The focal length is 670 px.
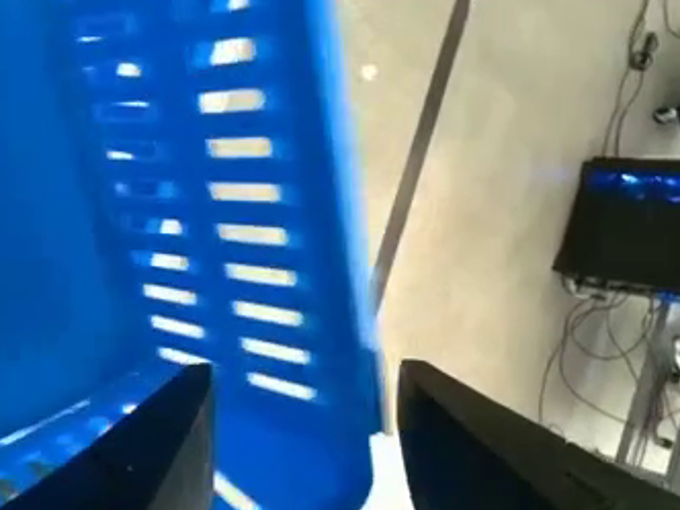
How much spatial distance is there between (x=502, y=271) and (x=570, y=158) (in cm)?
48.9

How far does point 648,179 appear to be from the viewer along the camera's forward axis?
2277mm

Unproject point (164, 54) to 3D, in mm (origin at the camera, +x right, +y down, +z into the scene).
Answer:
(-52, -60, 194)

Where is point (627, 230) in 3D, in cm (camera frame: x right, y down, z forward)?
(92.0, -7.7, 229.3)

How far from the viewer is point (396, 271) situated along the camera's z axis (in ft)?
5.999

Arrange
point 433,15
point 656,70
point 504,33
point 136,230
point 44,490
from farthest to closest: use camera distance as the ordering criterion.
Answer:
point 656,70 > point 504,33 > point 433,15 > point 136,230 > point 44,490

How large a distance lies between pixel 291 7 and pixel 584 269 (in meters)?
2.345

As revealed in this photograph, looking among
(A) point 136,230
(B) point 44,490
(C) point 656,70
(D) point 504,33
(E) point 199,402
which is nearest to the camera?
(B) point 44,490

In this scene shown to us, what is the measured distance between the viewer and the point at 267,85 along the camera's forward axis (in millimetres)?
180

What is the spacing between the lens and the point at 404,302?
187.1 centimetres

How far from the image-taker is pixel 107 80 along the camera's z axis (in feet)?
0.681

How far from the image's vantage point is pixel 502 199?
2.127 metres

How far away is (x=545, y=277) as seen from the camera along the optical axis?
239.8 centimetres

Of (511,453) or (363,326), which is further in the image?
(363,326)

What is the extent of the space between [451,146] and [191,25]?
5.833 feet

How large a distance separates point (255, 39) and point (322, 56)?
21 millimetres

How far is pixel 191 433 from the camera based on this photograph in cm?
7.8

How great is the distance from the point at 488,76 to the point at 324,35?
75.09 inches

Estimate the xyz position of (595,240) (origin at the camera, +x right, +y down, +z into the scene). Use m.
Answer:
(0.840, -0.046, 2.354)

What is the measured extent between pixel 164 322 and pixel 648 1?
276.4cm

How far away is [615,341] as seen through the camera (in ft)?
9.371

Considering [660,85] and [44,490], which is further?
[660,85]

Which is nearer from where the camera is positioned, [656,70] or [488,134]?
[488,134]
